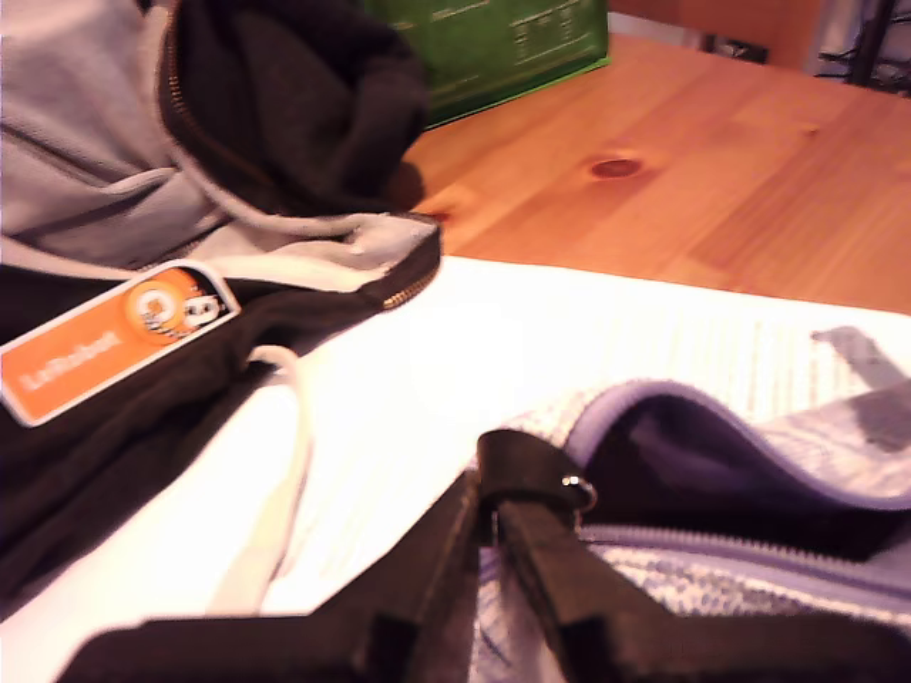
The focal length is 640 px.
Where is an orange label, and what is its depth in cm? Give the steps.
Position in the image: (120, 342)
Opposite edges: (91, 300), (132, 375)
Size in the image = sqrt((132 - 91)^2 + (375 - 300)^2) = 85 px
Real size ≈ 3.7 cm
Distance = focal length * real size / size in the image = 640 * 3.7 / 85 = 27.9 cm
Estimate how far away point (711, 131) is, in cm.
38.3
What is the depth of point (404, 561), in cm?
9.3
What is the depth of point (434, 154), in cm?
40.2
